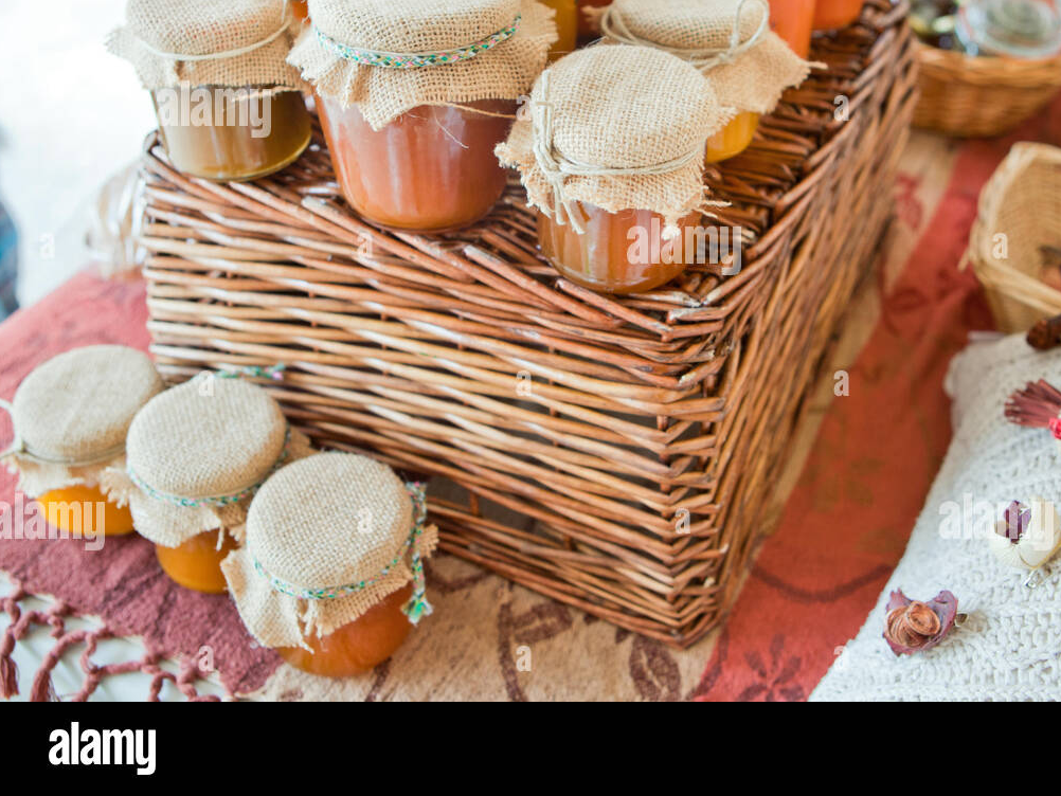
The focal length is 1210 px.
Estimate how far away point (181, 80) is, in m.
0.510
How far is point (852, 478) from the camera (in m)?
0.696
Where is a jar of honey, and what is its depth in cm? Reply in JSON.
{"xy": [421, 80], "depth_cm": 46.8}
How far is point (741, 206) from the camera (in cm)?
54.6
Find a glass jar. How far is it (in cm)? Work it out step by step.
Location: (418, 162)
Edge pixels: (330, 159), (505, 170)
Span in the image = √((505 − 330)² + (170 − 159)²) = 175 px
Real span ≈ 7.4 cm
Distance = focal length × real span / span in the image = 1210 × 7.4 / 175 = 51.2 cm
